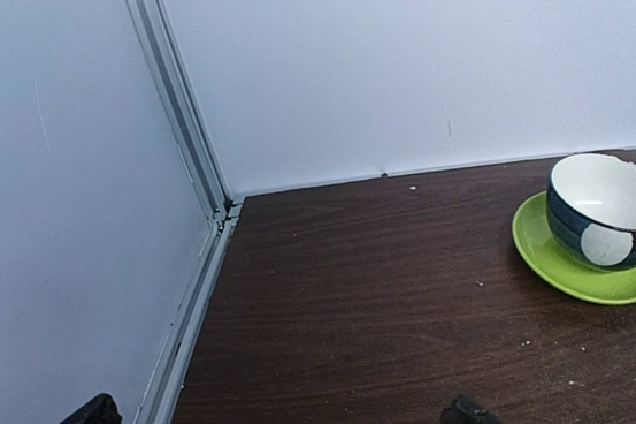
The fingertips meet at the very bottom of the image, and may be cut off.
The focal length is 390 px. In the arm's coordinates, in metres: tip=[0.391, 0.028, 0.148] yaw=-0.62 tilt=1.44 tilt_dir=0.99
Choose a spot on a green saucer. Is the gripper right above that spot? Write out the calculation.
Green saucer: at (596, 286)
Spot straight below the gripper: below the image
Offset right in the image ≈ 0.222 m
Offset up in the image ≈ 0.119 m
Image right, in the arm's axes = (cos(yaw), sin(yaw)) = (cos(-0.62), sin(-0.62)) = (0.814, -0.581)
Image up, in the arm's axes = (-sin(yaw), cos(yaw)) = (0.581, 0.814)
Move = offset right × image right + offset up × image up = 0.222 × (0.814, -0.581) + 0.119 × (0.581, 0.814) = (0.250, -0.032) m
New position = tip + move = (0.391, 0.028) + (0.250, -0.032) = (0.641, -0.004) m
Length of the move = √(0.250² + (-0.032)²) = 0.252 m
Lined up (within 0.02 m)? 0.252 ≥ 0.02, so no
